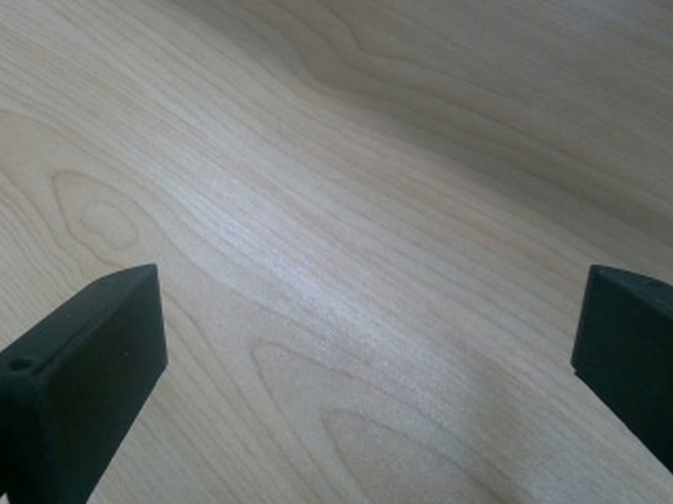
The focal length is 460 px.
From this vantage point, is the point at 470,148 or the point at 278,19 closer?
the point at 470,148

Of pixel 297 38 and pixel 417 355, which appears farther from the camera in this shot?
pixel 297 38

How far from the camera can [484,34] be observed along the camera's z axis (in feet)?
0.662

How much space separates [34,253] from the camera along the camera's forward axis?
153mm

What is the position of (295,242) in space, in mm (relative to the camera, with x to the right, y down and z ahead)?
(-14, -3, 156)

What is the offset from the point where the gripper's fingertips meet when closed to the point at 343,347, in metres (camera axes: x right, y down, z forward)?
(-0.004, 0.020, 0.026)

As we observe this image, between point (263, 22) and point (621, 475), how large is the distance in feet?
0.706

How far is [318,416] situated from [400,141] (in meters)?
0.105

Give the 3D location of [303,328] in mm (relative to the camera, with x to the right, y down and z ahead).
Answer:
(-10, 24, 142)

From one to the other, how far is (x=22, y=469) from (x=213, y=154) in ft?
0.437

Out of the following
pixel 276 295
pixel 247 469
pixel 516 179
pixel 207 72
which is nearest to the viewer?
pixel 247 469

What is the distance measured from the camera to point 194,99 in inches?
7.33

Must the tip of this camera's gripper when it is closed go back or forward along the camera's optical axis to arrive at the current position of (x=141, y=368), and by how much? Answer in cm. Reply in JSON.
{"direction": "back", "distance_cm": 2.9}

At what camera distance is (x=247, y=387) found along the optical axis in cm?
13.3

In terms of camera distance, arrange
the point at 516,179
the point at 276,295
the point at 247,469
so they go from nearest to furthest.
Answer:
the point at 247,469 → the point at 276,295 → the point at 516,179

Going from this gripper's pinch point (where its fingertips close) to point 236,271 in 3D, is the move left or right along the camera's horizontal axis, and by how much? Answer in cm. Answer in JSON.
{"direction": "left", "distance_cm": 4.0}

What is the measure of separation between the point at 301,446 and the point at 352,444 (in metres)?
0.014

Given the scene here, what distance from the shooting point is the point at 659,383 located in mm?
75

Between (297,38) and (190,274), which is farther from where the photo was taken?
(297,38)

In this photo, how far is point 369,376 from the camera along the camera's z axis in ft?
0.443

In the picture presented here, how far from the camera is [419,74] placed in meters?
0.192

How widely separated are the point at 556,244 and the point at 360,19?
5.15 inches

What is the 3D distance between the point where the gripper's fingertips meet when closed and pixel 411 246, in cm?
4.8

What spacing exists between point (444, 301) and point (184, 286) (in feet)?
0.277

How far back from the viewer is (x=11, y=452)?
5.7 centimetres

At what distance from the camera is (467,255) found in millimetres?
154

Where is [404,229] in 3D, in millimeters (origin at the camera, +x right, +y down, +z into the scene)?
(23, -8, 158)
